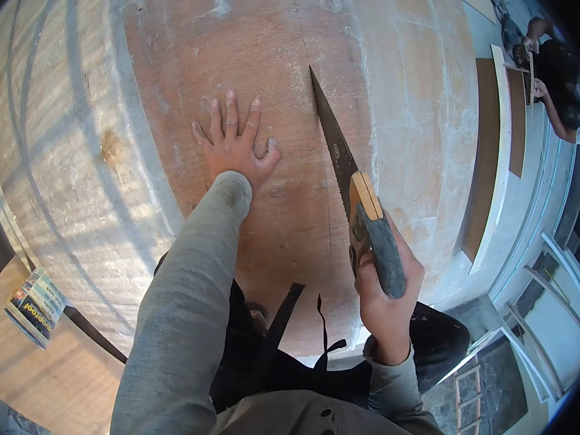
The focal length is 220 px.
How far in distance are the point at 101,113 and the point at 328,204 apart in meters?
0.519

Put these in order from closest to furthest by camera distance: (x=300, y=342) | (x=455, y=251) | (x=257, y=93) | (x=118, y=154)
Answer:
(x=257, y=93) → (x=118, y=154) → (x=300, y=342) → (x=455, y=251)

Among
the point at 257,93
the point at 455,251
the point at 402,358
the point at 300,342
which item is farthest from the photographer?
the point at 455,251

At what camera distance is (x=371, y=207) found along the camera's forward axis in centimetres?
22.0

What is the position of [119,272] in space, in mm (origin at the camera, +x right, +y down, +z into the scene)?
(-540, 177, 542)

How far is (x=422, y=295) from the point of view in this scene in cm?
87.5

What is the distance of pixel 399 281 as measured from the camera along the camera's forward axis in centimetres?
19.2

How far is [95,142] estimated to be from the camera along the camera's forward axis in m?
0.328

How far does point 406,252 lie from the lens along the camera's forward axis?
0.678 feet

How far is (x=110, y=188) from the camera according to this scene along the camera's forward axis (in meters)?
0.392

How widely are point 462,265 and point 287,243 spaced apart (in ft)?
3.828

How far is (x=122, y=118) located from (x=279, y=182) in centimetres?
34.5

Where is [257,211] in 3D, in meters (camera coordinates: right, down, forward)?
(-0.063, -0.011, 0.437)

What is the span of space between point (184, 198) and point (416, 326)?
1.932 feet

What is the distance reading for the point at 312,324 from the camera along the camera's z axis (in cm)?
65.0

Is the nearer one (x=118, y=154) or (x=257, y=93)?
(x=257, y=93)

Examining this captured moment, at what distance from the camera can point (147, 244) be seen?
1.598ft

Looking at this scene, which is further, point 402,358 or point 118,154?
point 118,154

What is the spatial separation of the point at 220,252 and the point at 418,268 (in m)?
0.214

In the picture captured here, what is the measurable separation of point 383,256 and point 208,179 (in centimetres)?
32.9

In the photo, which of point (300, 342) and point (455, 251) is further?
point (455, 251)

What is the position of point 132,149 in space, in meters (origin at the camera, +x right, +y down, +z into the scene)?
(-0.316, -0.141, 0.354)

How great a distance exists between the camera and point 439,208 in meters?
0.632
